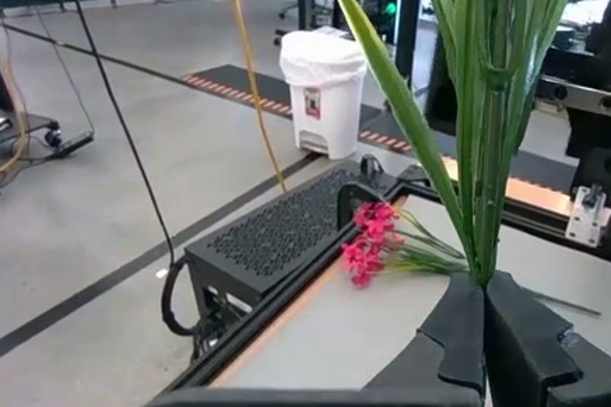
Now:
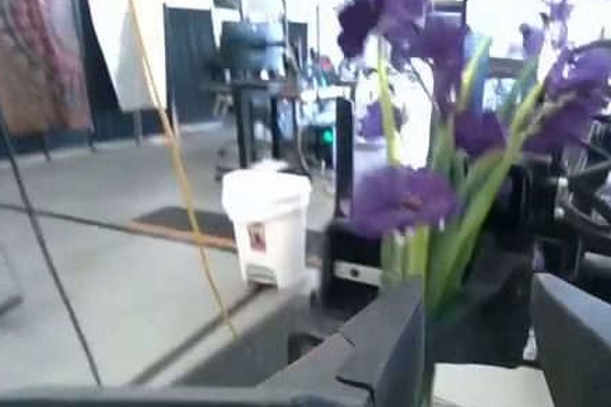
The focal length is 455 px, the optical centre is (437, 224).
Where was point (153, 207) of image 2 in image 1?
[213, 65]
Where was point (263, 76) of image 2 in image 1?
out of view
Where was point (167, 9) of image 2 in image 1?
out of view
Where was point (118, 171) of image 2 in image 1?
[179, 24]
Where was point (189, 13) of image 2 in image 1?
out of view
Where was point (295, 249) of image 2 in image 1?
[349, 120]
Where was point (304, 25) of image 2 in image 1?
out of view
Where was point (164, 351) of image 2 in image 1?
[219, 203]
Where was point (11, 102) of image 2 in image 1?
out of view
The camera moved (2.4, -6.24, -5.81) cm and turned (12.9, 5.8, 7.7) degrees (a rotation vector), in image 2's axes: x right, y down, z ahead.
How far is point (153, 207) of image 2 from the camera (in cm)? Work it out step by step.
Same point in image 1: (213, 65)
Lens distortion: small
Corrected for the turn = (213, 65) rotated by (-12.9, -5.8, -7.7) degrees = (151, 202)
Parallax in y = 202 - 207 = -5 px, too small to triangulate
Depth ~ 368.5 cm
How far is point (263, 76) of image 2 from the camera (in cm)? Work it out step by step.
Same point in image 1: out of view, so can't triangulate
Depth ~ 409.6 cm
